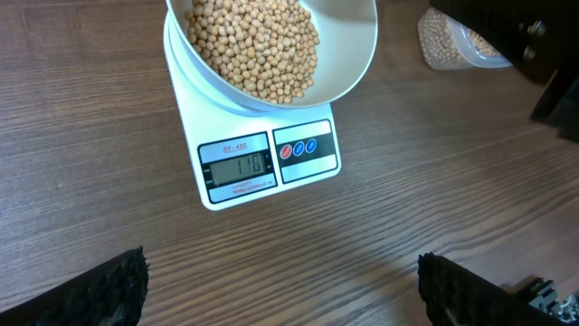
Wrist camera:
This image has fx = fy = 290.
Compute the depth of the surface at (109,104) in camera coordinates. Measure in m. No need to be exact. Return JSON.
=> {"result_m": 0.26}
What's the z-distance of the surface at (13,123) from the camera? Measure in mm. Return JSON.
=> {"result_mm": 230}
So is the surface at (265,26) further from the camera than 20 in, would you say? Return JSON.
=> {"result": false}
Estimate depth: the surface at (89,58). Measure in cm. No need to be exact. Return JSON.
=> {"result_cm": 25}
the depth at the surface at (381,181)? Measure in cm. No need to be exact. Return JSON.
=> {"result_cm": 36}
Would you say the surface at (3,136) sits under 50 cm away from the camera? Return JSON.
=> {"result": true}
